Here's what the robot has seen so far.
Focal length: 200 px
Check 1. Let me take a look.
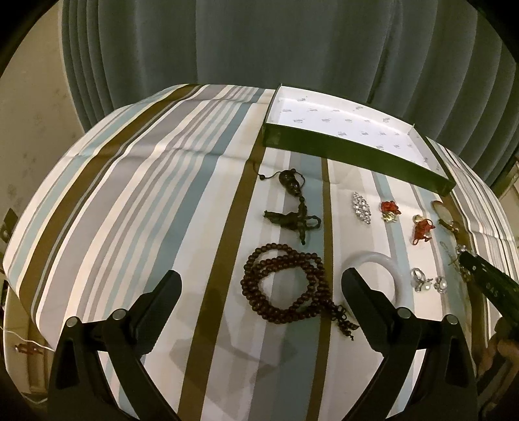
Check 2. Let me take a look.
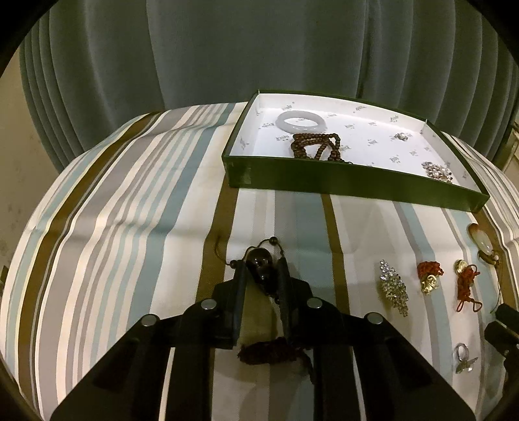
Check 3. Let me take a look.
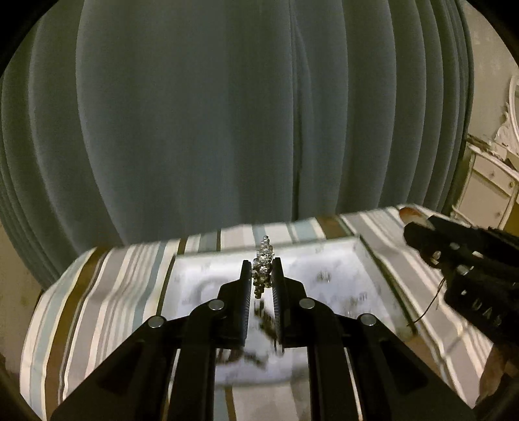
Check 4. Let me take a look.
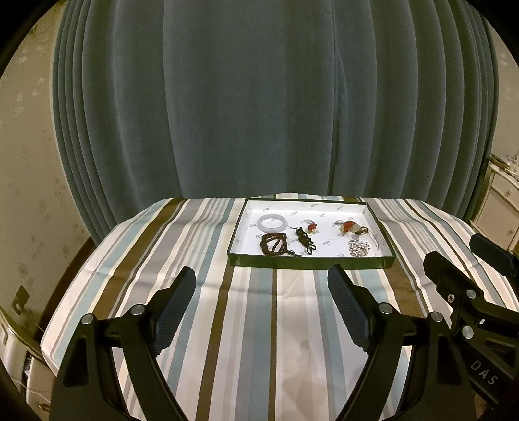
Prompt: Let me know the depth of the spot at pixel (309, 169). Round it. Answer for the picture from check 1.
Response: 24cm

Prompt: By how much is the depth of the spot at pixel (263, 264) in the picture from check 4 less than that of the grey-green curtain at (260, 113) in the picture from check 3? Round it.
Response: 13cm

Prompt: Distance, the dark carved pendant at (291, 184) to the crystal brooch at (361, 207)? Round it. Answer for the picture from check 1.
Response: 9cm

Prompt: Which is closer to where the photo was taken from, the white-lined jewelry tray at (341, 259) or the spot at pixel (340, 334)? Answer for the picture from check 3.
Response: the spot at pixel (340, 334)

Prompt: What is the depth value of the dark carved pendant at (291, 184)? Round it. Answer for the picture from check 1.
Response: 22cm

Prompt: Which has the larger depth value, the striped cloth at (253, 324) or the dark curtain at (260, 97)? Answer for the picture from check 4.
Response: the dark curtain

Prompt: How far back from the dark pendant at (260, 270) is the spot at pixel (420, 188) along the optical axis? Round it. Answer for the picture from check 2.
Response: 3cm

